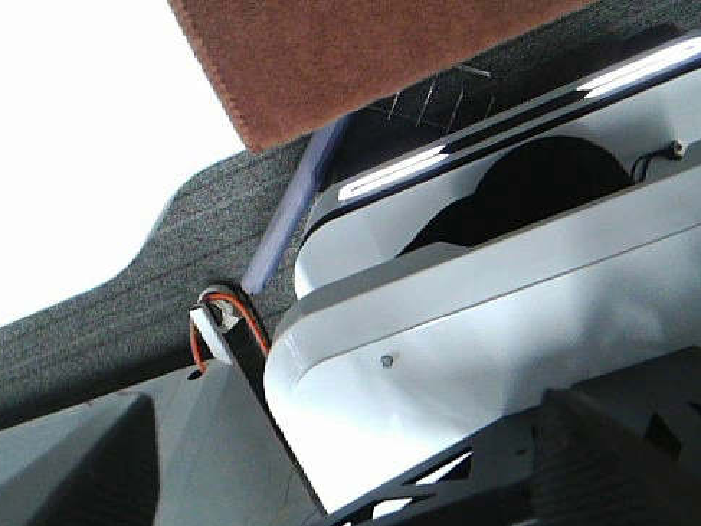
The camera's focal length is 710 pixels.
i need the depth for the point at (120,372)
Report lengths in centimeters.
Roughly 119.1 cm.
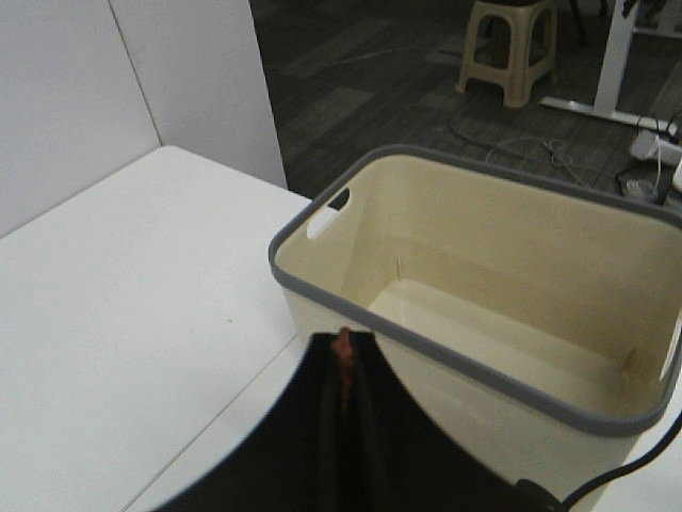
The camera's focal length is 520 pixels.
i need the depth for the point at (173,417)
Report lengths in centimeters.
Roughly 63.0 cm.
